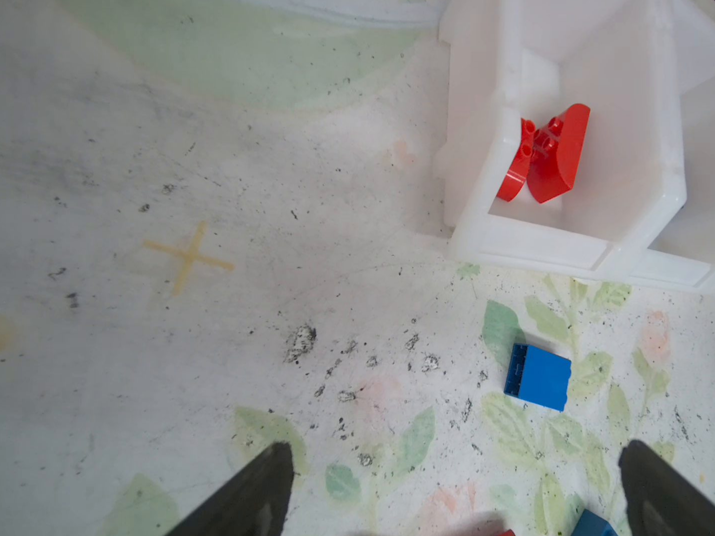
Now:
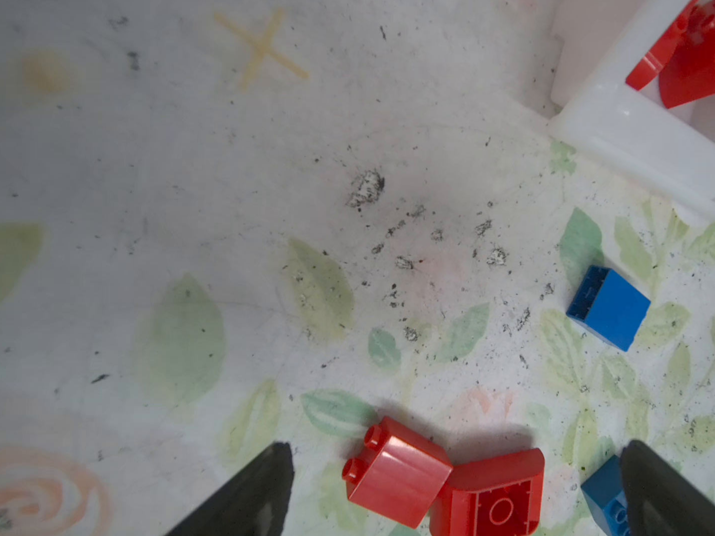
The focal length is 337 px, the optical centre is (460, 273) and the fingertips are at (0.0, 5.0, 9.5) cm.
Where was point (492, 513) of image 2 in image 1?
out of view
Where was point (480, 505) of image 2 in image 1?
out of view
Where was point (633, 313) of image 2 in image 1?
[558, 376]
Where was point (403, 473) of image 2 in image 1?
out of view
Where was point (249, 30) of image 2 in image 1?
[177, 245]
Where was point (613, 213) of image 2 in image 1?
[521, 294]
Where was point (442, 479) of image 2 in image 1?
out of view
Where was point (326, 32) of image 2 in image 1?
[245, 228]
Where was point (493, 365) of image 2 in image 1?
[449, 462]
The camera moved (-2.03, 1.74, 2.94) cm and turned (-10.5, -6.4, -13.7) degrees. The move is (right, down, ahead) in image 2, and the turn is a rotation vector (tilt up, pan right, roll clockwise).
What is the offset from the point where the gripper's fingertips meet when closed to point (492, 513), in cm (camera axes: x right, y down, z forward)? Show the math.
Same point in image 1: out of view, so can't triangulate
Depth by eye ≈ 16.4 cm
Right of the camera ≈ 1.6 cm
Down from the camera ≈ 10.9 cm
From the fingertips = (right, down, depth) - fingertips = (1.6, 10.9, 16.4) - (0.0, 5.0, 9.5) = (1.6, 5.9, 6.9) cm
Would closing now pinch that exact spot? no
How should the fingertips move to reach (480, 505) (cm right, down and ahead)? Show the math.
Same point in image 1: out of view, so can't triangulate
Depth by eye ≈ 16.2 cm
Right of the camera ≈ 1.0 cm
Down from the camera ≈ 10.5 cm
From the fingertips = (right, down, depth) - fingertips = (1.0, 10.5, 16.2) - (0.0, 5.0, 9.5) = (1.0, 5.5, 6.7) cm
Would closing now pinch that exact spot? no
